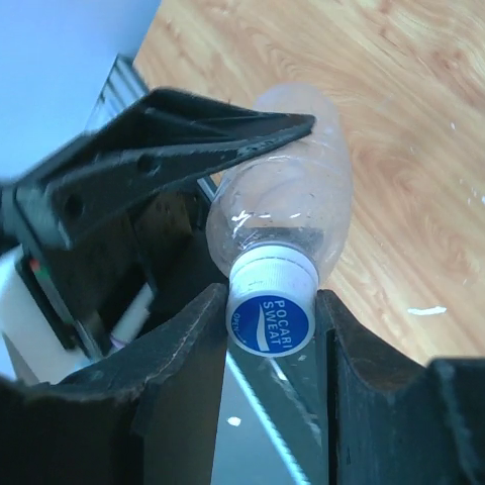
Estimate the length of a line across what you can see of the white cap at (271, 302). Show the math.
Actual size ≈ 3.5 cm
Opposite edges: (267, 356), (277, 246)
Size in pixels = √((277 - 267)² + (356 - 246)²) = 110 px
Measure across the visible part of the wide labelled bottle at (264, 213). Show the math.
Actual size ≈ 5.6 cm
Opposite edges: (217, 197), (345, 241)
Size in pixels = √((345 - 217)² + (241 - 197)²) = 135 px
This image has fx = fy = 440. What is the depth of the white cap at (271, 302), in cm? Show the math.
Distance = focal length · actual size / size in pixels = 440 · 3.5 / 110 = 14.0 cm
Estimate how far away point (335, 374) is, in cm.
8.6
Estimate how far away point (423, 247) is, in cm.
38.4
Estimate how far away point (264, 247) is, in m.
0.146
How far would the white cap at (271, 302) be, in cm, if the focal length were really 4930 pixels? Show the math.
Distance = focal length · actual size / size in pixels = 4930 · 3.5 / 110 = 156.9 cm
